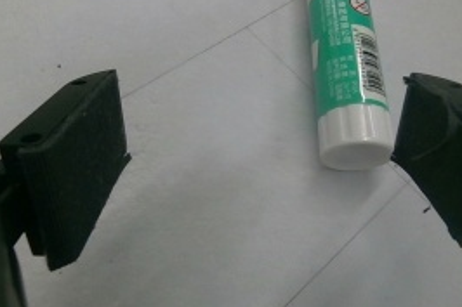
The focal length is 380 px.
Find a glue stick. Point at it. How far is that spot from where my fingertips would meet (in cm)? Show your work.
Where the fingertips would meet: pixel (253, 113), depth ≈ 10.8 cm
Glue stick: pixel (351, 110), depth ≈ 12.4 cm
Forward = object depth - fingertip depth = 12.4 - 10.8 = 1.6 cm
Right of the fingertips ≈ 3.3 cm
Down from the fingertips ≈ -0.2 cm
Straight-line distance = √(forward² + right² + down²) = √(1.6² + 3.3² + (-0.2)²) = 3.7 cm
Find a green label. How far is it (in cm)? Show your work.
Location: (348, 70)
Edge pixels: (312, 52), (376, 44)
Size in pixels = √((376 - 312)² + (52 - 44)²) = 64 px
True size ≈ 2.3 cm
Depth = focal length × true size / size in pixels = 380 × 2.3 / 64 = 13.7 cm
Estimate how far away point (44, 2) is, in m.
0.16
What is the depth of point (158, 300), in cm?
11.4
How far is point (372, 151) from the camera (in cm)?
12.3
